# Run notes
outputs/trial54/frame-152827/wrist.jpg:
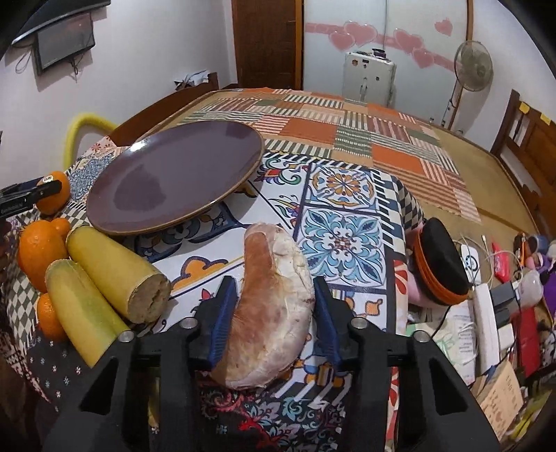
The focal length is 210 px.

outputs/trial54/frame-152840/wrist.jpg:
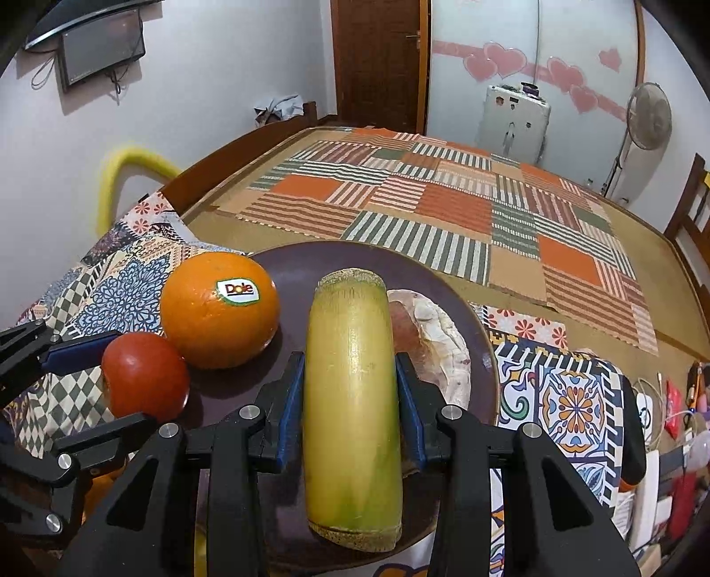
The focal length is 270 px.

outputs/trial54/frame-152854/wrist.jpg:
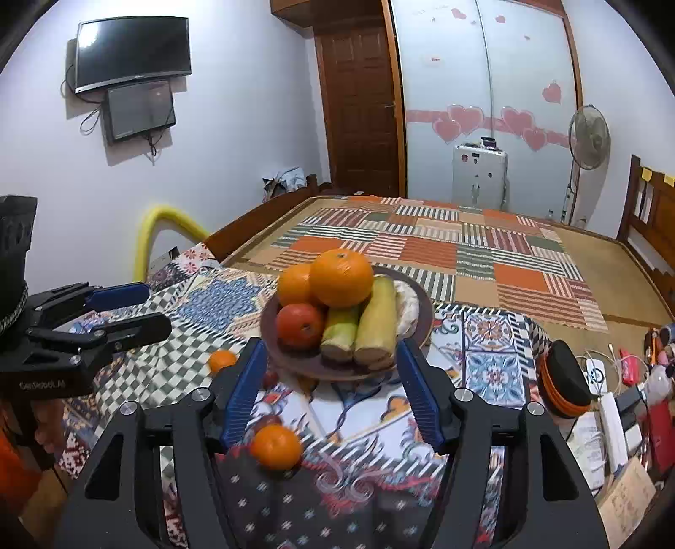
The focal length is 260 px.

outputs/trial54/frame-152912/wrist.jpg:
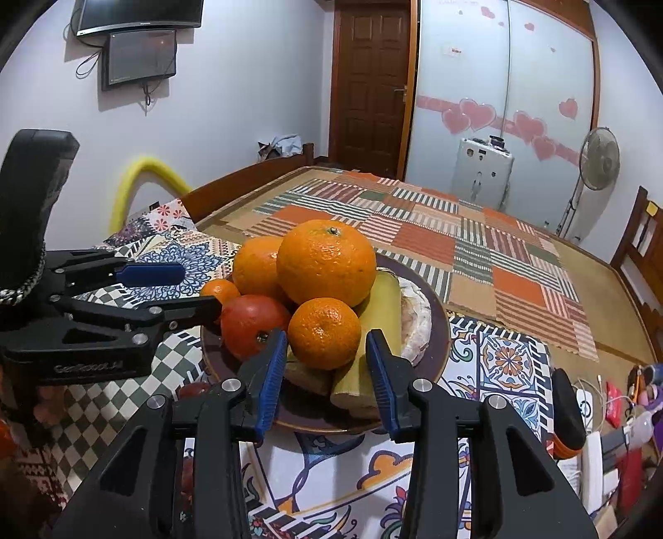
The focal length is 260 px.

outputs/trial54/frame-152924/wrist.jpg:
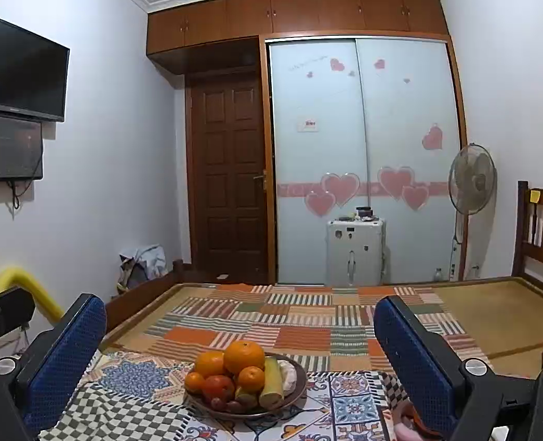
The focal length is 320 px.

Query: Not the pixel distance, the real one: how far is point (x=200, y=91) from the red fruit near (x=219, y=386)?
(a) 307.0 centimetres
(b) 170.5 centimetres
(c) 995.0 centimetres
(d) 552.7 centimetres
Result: (a)
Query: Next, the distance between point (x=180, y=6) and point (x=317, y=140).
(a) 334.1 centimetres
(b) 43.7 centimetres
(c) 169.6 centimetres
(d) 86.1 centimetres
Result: (c)
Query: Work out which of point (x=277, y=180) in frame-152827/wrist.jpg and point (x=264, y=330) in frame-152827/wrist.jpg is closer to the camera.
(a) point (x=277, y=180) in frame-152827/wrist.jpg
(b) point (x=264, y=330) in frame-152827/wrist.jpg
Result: (b)
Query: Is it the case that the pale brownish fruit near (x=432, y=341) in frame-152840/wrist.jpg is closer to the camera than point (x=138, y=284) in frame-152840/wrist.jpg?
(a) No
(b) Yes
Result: (b)
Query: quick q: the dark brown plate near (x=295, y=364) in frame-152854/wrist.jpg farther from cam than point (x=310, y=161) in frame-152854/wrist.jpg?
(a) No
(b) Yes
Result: (a)
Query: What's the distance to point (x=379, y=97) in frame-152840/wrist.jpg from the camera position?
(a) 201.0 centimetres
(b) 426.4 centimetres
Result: (a)
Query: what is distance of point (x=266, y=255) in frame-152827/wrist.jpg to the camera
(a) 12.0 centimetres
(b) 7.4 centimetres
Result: (a)
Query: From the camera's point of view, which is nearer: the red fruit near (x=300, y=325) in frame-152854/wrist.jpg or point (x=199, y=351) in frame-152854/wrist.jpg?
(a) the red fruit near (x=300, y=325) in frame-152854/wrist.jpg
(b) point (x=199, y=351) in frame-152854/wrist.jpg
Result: (a)
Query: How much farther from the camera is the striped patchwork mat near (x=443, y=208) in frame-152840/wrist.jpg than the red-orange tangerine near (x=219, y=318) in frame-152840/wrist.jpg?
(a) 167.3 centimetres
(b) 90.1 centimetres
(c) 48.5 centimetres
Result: (c)
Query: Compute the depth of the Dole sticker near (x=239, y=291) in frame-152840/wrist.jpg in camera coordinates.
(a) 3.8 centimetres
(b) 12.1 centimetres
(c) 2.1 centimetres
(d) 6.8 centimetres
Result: (b)
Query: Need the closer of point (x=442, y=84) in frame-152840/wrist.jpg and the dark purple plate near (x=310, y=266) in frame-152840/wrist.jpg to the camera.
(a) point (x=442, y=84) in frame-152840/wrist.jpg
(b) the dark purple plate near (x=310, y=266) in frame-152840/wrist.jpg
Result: (b)
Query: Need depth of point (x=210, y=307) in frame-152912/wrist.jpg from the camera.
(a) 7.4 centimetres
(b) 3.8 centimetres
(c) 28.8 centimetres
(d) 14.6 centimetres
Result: (d)
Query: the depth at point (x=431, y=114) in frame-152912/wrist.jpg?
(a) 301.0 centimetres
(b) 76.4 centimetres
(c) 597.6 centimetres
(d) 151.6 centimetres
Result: (d)
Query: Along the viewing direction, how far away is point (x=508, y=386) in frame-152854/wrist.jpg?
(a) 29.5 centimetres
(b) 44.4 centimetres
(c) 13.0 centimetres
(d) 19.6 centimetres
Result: (d)
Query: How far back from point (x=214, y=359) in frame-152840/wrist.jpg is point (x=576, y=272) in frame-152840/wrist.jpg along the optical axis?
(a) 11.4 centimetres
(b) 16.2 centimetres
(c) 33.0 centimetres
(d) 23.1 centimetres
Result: (c)
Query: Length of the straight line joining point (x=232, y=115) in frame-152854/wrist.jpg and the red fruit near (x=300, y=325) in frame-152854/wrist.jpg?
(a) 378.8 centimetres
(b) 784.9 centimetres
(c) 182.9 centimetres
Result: (c)
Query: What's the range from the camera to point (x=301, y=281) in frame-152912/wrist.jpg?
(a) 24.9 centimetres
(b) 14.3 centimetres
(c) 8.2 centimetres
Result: (b)
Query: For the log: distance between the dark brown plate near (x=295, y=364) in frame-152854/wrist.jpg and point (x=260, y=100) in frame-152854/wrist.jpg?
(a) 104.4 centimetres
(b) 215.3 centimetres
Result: (b)
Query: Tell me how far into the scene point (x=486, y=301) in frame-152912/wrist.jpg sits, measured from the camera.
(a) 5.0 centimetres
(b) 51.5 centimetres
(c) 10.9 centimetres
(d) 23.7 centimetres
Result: (b)
